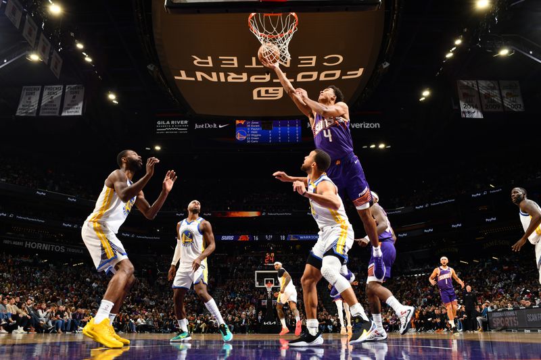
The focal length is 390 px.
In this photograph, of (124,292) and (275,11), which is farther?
(275,11)

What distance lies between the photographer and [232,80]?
46.0 ft

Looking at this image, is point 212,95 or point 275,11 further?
point 212,95

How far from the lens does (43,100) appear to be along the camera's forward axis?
19.2 m

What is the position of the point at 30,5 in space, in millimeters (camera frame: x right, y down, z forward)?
(-8629, -6304, 14188)

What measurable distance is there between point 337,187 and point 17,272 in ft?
78.2

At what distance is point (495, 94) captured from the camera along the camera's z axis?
18.2 m

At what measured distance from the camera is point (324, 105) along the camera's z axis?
5129 millimetres

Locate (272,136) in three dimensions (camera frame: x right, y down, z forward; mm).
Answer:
(116, -2117, 19281)

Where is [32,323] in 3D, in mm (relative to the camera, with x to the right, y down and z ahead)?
(-8590, 5190, 14203)

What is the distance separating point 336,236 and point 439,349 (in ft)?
4.97

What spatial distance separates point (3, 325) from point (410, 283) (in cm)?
2278

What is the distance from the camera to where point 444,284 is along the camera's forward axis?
37.6 ft

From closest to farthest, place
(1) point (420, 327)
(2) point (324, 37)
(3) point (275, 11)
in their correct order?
(3) point (275, 11) < (2) point (324, 37) < (1) point (420, 327)

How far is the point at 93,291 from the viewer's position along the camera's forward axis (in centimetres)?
2403

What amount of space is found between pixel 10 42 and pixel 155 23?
1045 centimetres

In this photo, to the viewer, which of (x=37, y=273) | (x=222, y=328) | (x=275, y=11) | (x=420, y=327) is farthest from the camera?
(x=37, y=273)

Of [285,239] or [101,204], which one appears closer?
[101,204]

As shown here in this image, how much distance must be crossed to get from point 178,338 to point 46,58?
1454 centimetres

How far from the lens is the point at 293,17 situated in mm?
11461

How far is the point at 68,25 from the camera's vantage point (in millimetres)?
16141

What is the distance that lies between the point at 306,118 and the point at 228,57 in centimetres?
793

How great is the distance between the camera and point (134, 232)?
106 feet
